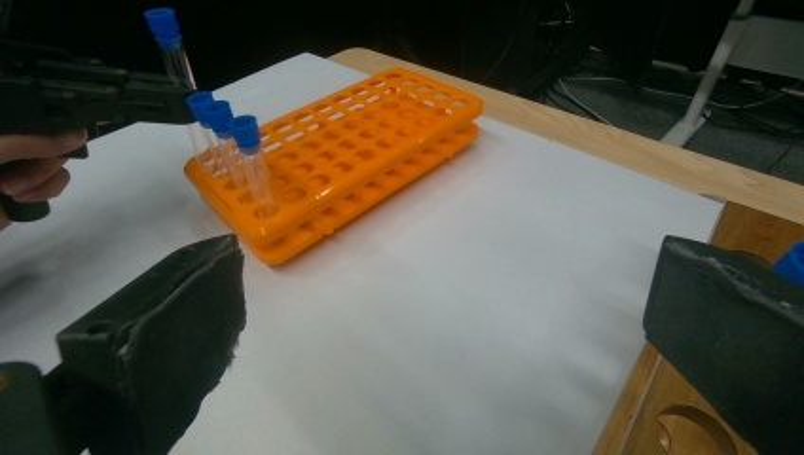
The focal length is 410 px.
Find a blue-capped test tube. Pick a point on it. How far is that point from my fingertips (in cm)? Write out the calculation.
Where the fingertips would meet: at (434, 251), depth ≈ 11.2 cm
Blue-capped test tube: at (243, 127), depth ≈ 23.5 cm
Ahead = object depth - fingertip depth = 23.5 - 11.2 = 12.3 cm
Right of the fingertips ≈ -9.9 cm
Down from the fingertips ≈ -6.3 cm
Total distance = √(ahead² + right² + down²) = √(12.3² + (-9.9)² + (-6.3)²) = 17.0 cm
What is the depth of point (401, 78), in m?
0.422
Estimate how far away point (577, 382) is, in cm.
23.3
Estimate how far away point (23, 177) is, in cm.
25.9
